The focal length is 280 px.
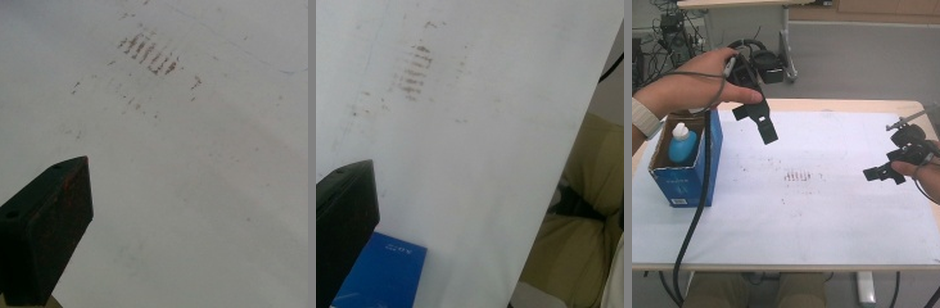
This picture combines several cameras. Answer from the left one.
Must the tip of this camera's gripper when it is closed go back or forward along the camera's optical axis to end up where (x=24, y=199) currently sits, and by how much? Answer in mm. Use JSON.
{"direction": "back", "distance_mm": 39}

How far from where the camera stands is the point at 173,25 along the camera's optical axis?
0.370 m

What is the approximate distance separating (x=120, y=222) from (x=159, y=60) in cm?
20.5

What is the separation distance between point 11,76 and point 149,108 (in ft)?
0.668

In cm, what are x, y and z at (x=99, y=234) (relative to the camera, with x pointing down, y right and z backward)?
(8.8, -5.9, -31.4)

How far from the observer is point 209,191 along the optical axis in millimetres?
300

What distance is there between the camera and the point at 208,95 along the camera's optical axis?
1.089 ft

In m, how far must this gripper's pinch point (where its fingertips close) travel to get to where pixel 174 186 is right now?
0.202

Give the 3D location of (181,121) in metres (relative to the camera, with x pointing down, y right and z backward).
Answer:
(-0.039, 0.033, -0.330)

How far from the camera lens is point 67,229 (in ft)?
0.262

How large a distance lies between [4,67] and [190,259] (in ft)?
1.167

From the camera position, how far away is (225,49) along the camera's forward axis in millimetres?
344

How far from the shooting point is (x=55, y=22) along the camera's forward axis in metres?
0.409

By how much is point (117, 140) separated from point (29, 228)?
0.280 meters

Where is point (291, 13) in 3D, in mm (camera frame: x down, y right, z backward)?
(-180, 176, -338)

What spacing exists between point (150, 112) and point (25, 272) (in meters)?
0.288

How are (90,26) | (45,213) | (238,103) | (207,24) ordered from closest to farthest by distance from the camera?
(45,213) < (238,103) < (207,24) < (90,26)

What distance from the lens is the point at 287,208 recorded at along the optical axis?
10.93 inches

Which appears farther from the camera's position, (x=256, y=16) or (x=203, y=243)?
(x=256, y=16)

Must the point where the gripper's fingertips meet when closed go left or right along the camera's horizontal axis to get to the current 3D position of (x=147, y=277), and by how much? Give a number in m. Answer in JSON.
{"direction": "left", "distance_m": 0.027}

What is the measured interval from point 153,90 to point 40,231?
11.78 inches

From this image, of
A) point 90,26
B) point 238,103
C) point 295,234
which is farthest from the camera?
point 90,26

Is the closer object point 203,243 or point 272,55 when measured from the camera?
point 203,243

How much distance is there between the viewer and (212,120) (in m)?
0.322

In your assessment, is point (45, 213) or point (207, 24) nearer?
point (45, 213)

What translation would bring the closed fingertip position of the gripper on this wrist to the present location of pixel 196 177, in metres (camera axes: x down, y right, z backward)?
(0.020, 0.028, -0.197)

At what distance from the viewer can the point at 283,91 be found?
313mm
